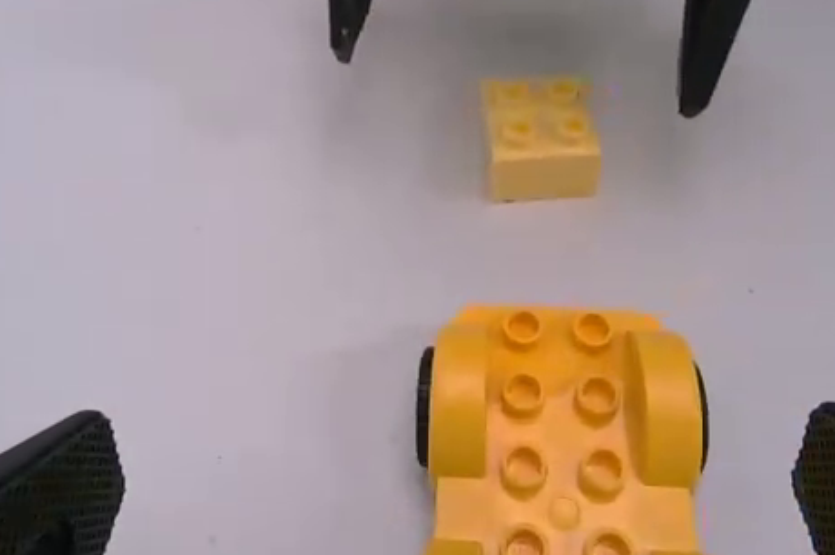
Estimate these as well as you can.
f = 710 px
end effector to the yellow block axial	12.2 cm
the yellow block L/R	right
